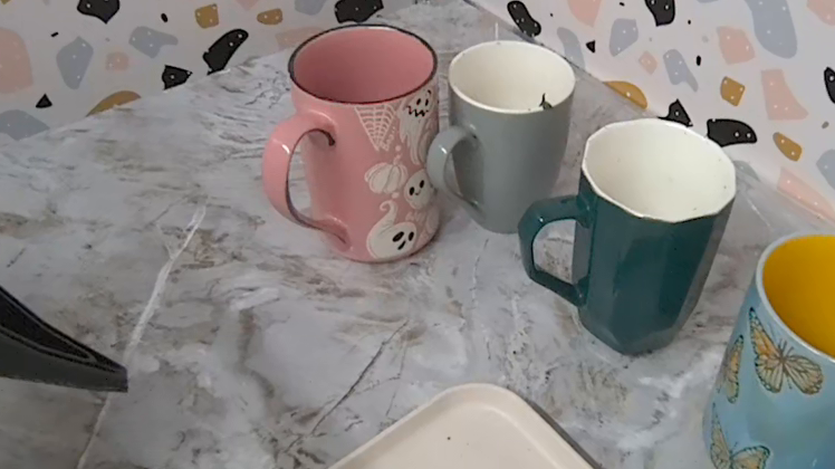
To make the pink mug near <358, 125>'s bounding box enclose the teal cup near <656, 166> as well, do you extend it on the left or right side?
right
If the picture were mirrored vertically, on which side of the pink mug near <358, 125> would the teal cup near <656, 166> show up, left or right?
right
